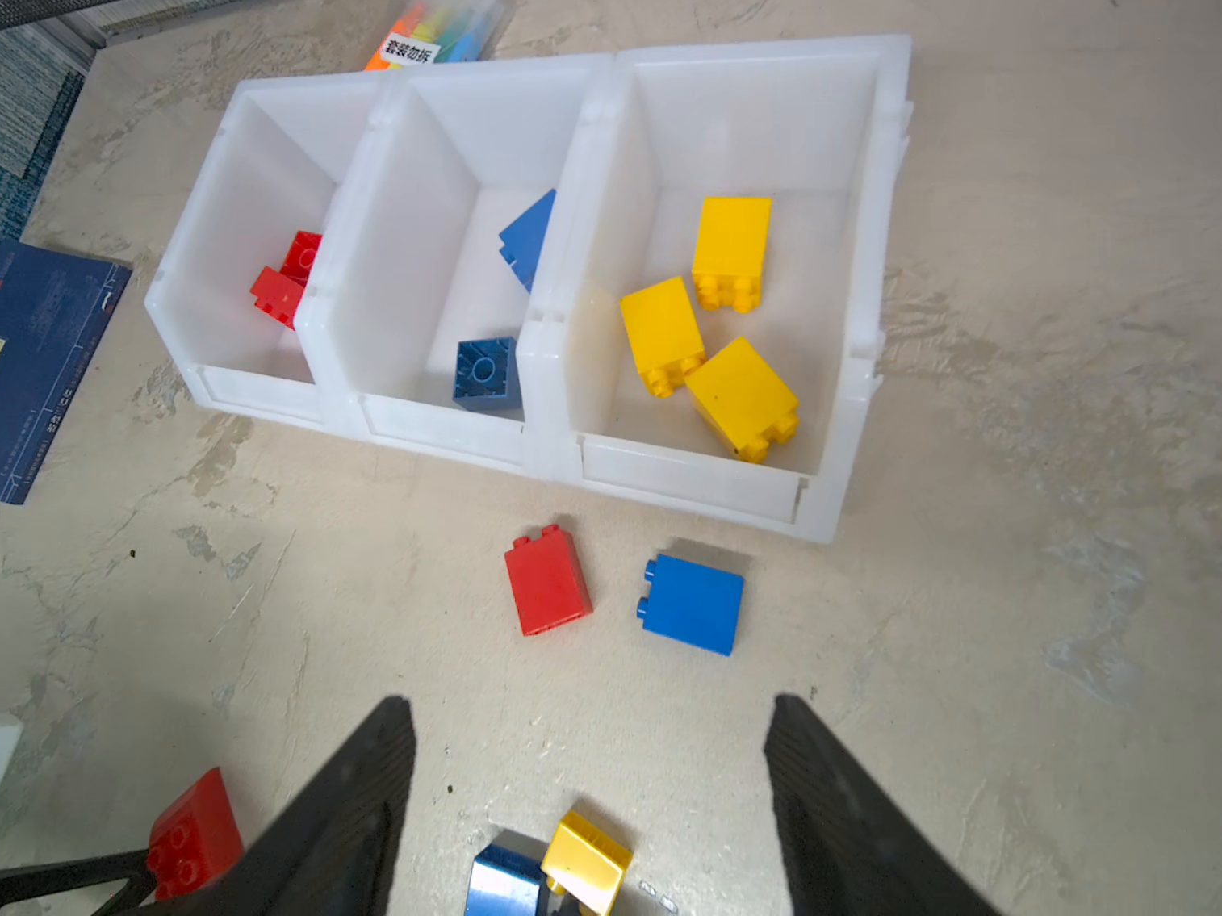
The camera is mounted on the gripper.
[request] If the arm is centered on the blue brick seen at <505, 877> and needs to be centered on the yellow brick seen at <742, 396>, does it move left or right in the camera view?
[reply] Right.
[request] If the arm slides the yellow brick seen at <742, 396> to the right in the image, does that move it toward or away from the blue brick seen at <505, 877>?
[reply] Away from.
